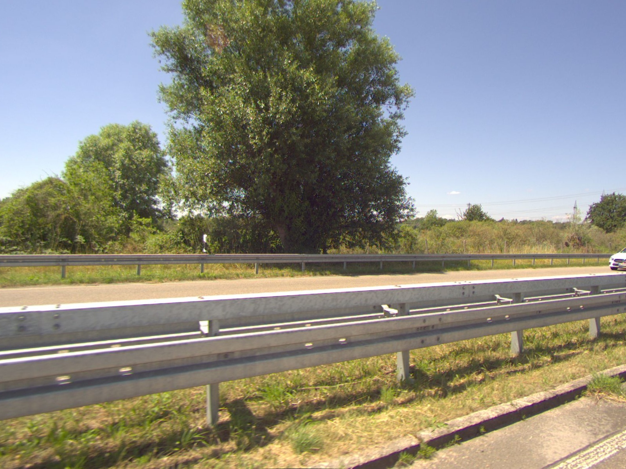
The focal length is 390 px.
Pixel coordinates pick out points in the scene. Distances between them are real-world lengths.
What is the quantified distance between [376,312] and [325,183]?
48.6 ft

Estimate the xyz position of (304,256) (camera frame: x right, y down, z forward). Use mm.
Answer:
(-320, 835, 15030)

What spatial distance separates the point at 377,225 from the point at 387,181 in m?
2.45

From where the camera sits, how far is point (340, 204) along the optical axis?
61.3 ft

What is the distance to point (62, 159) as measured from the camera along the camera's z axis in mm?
30414

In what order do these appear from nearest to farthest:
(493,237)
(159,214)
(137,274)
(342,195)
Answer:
(137,274)
(342,195)
(159,214)
(493,237)

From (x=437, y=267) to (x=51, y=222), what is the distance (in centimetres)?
1596

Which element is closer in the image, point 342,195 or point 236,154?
point 236,154

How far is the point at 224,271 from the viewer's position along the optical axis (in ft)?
42.3

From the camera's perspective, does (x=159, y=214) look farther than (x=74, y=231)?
Yes

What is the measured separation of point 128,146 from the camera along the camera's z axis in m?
29.3

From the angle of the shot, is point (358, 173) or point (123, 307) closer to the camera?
point (123, 307)

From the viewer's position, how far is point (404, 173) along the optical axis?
18518 millimetres

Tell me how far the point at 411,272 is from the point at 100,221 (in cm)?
1266

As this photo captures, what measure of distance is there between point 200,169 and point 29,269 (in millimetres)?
7573

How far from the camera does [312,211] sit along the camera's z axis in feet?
62.1

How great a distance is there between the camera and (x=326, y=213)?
19939mm

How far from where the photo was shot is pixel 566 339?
5446 mm

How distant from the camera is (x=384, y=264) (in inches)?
689

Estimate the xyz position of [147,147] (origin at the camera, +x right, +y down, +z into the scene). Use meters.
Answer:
(-13.86, -7.02, 32.03)

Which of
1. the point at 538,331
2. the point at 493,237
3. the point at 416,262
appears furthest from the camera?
the point at 493,237

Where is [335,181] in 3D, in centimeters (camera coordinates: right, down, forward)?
(108, -246, 1860)

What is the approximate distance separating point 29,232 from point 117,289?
7627 mm
